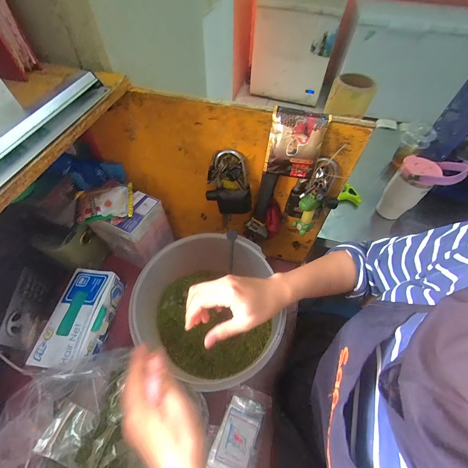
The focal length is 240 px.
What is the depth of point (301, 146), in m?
0.387
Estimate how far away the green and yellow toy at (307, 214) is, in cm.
45.9
